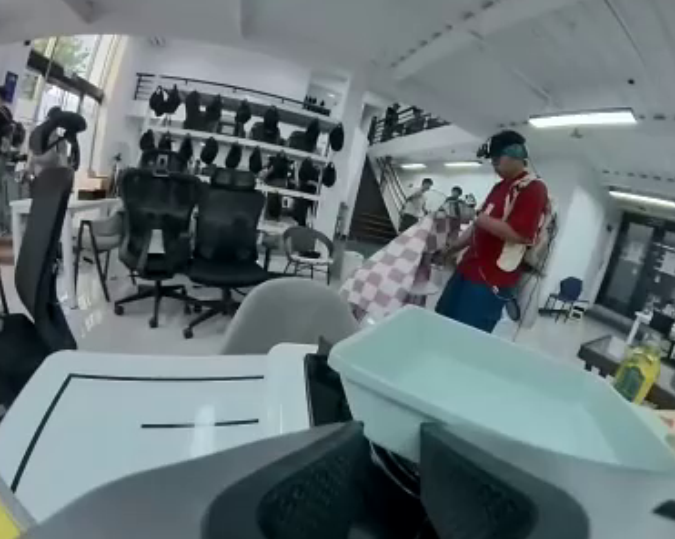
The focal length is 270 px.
Q: Identify the one closer to the camera: point (463,111) or point (301,124).
A) point (463,111) B) point (301,124)
A: B
Q: Of point (577,244) and point (324,81), which sits deeper in the scene?
A) point (577,244) B) point (324,81)
A: B
Q: Tell me the distance from the viewpoint to point (312,166).
A) 1.22 m B) 2.91 m C) 4.50 m D) 1.89 m
A: B
Q: What's the depth to point (632,319)?
A) 1.84 m B) 0.93 m C) 3.61 m
A: C
Q: How far is point (604,272) from where the picture was taken?
A) 4.16 m B) 8.37 m
A: A
Q: How far is it from point (577,244) over to point (324,81)?
A) 8.34 m B) 4.00 m
A: A
Q: Give an estimate of the distance between point (604,272) and point (463,111).
A) 19.09 m B) 4.48 m C) 9.25 m D) 39.41 m
A: B
